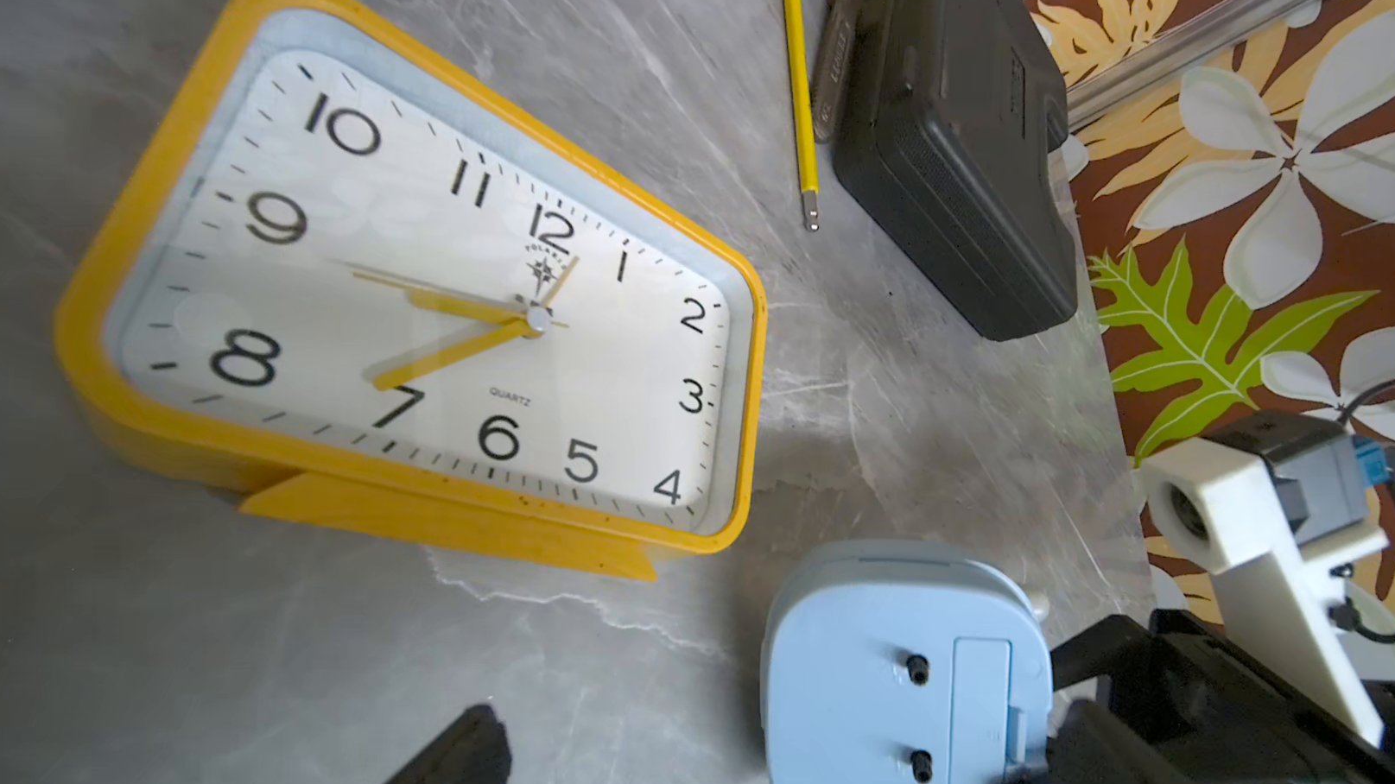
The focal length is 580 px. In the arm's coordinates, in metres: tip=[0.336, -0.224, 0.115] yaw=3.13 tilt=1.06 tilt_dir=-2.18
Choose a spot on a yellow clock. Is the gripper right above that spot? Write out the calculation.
Yellow clock: at (394, 324)
Spot straight below the gripper: (521, 696)
Gap right in the picture ≈ -0.053 m
Gap up in the picture ≈ 0.078 m
Picture right, in the arm's axes = (cos(yaw), sin(yaw)) = (cos(3.13), sin(3.13)) = (-1.000, 0.012)
Picture up, in the arm's axes = (-sin(yaw), cos(yaw)) = (-0.012, -1.000)
Move = gap right × picture right + gap up × picture up = -0.053 × (-1.000, 0.012) + 0.078 × (-0.012, -1.000) = (0.052, -0.079) m
New position = tip + move = (0.336, -0.224) + (0.052, -0.079) = (0.388, -0.303) m
Distance to move = √(0.052² + (-0.079)²) = 0.095 m
Lined up (within 0.02 m)? 0.095 ≥ 0.02, so no
